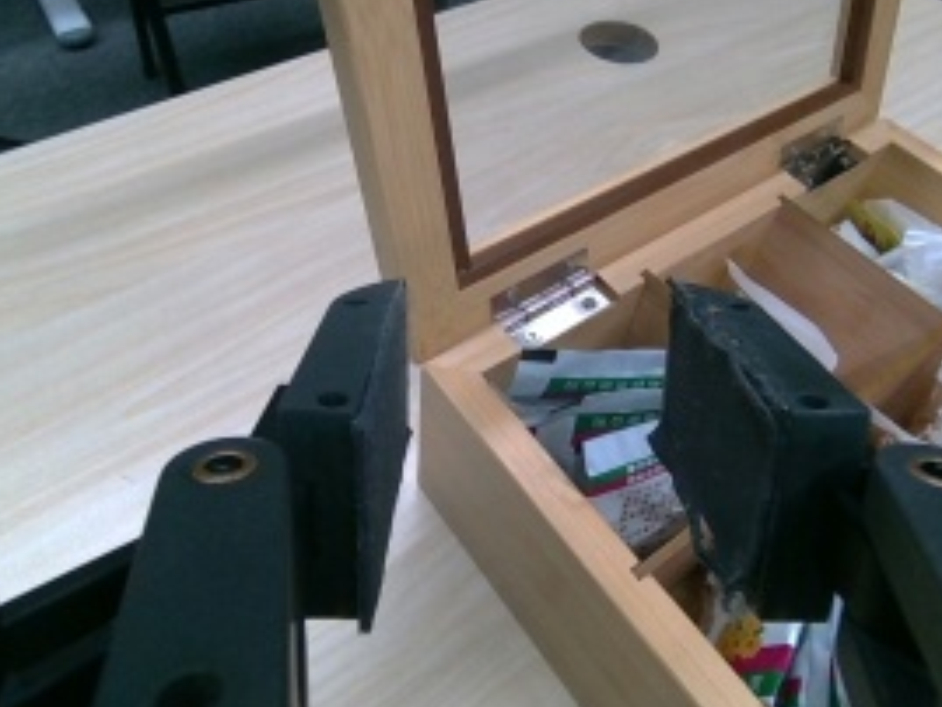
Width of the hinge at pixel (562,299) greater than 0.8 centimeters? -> Yes.
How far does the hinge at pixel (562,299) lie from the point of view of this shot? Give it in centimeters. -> 23.5
